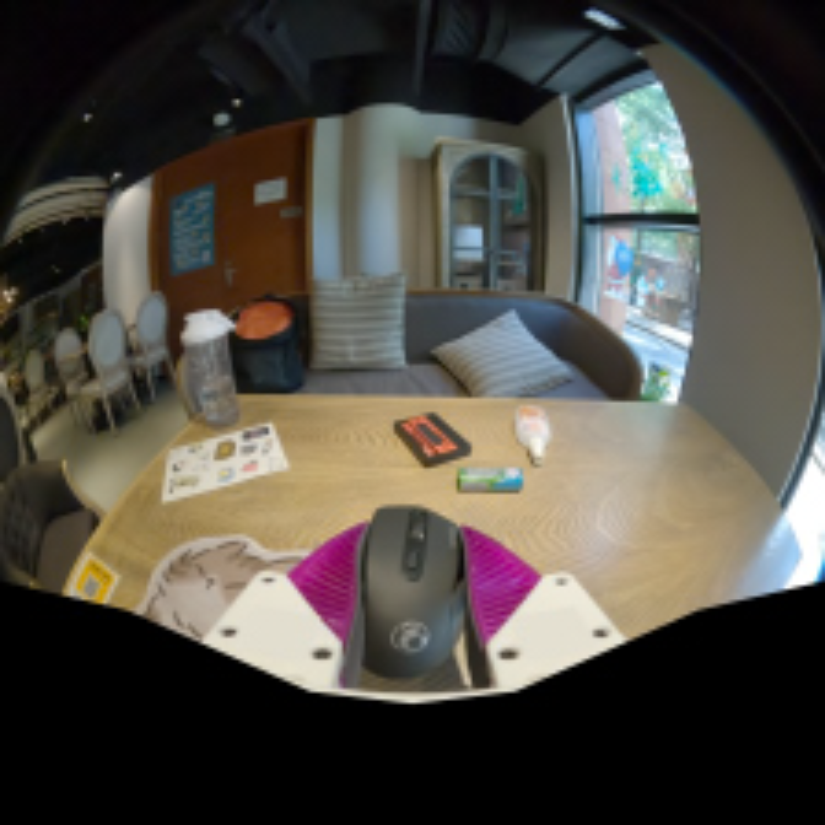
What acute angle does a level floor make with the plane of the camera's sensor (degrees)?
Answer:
62 degrees.
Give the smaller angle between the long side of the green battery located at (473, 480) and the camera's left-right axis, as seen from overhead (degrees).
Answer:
6 degrees.
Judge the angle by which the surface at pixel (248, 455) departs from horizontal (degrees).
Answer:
1 degree.
